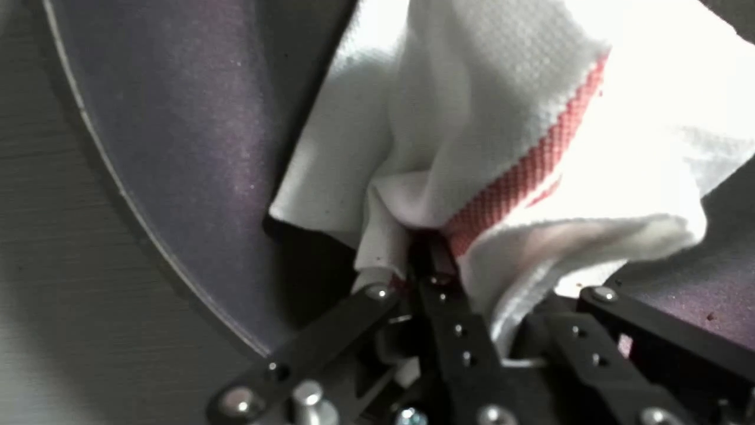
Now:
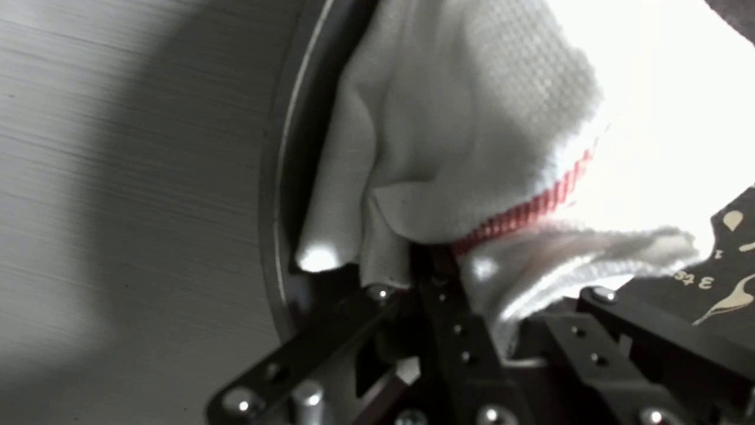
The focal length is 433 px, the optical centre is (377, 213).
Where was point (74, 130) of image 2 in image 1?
out of view
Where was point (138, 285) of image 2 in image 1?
[31, 262]
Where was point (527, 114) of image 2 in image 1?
moved
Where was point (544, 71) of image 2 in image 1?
moved
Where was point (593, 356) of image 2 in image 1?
on the gripper
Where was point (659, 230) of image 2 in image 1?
moved
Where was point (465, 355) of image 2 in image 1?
on the gripper
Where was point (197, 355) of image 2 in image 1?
[127, 325]
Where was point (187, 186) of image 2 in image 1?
[25, 115]
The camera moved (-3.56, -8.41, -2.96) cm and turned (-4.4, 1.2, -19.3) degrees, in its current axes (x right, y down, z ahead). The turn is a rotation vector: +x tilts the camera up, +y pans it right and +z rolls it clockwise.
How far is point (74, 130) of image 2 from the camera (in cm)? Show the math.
In image 1: out of view, so can't triangulate
Estimated depth ~ 18.9 cm
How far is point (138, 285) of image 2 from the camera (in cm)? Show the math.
In image 1: (31, 262)
Lens distortion: small
With the camera's turn undone = (31, 262) rotated by (4.4, -1.2, 19.3) degrees = (23, 109)
Parallax in y = 109 - 285 = -176 px
Pixels from centre = 109 - 213 = -104 px
Depth = (focal length * move down - pixels from centre * move ahead) / parallax = (433 * (-8.41) - (-104) * (-2.96)) / (-176) = (-3641.53 - 307.84) / (-176) = -3949.37 / (-176) = 22.4 cm
